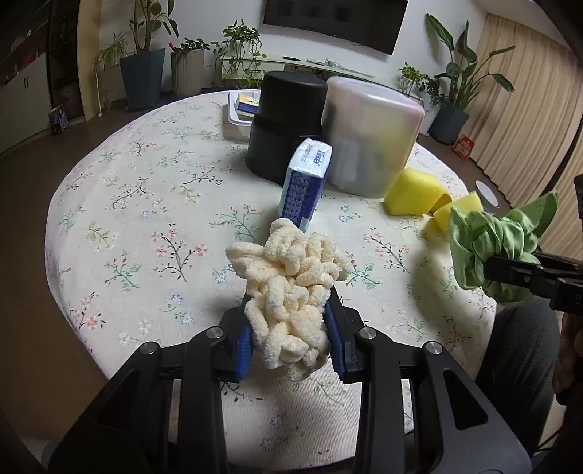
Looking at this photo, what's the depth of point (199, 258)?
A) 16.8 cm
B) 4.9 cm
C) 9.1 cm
A) 16.8 cm
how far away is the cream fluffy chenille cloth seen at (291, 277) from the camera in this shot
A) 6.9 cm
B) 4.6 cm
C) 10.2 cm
C) 10.2 cm
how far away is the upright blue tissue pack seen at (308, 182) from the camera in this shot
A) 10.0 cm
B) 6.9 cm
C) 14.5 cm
C) 14.5 cm
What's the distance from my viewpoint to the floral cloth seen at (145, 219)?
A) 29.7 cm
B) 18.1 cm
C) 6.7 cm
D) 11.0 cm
B) 18.1 cm
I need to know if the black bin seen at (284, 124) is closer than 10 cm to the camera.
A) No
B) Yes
A) No
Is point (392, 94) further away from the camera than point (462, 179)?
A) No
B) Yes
A) No
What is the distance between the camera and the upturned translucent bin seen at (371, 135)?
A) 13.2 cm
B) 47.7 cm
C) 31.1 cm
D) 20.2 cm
D) 20.2 cm
